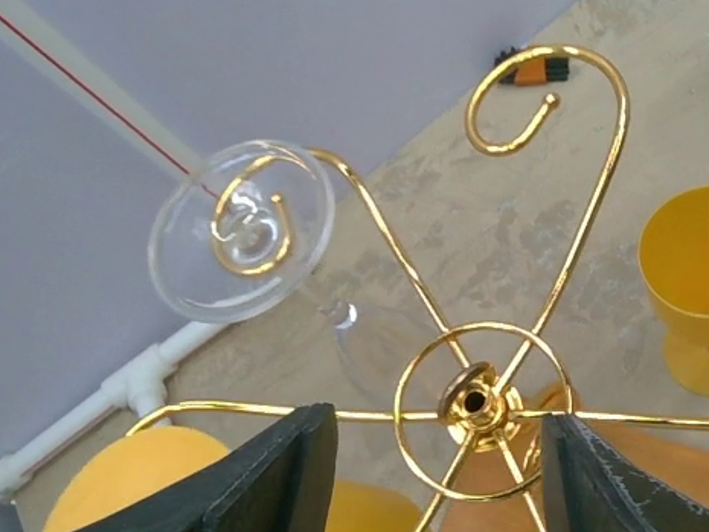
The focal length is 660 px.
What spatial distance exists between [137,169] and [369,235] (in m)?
0.212

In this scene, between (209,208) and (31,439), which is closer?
(209,208)

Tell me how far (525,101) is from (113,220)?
393 millimetres

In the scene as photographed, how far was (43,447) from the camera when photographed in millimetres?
684

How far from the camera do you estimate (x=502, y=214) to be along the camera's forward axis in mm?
598

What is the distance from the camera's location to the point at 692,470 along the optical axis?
41.2 centimetres

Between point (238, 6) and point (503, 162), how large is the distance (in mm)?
266

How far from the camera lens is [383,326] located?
590 millimetres

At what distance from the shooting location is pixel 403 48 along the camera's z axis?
0.619 metres

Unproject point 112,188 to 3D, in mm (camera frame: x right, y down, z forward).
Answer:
(-190, -61, 570)

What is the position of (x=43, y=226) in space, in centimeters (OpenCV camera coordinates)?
(-23.9, -3.0, 56.3)

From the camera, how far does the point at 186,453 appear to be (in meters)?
0.202

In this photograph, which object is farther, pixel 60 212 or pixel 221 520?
pixel 60 212

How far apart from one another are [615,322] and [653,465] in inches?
4.85

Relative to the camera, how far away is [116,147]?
1.801ft

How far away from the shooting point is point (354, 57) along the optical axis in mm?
602

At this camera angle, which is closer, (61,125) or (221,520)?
(221,520)
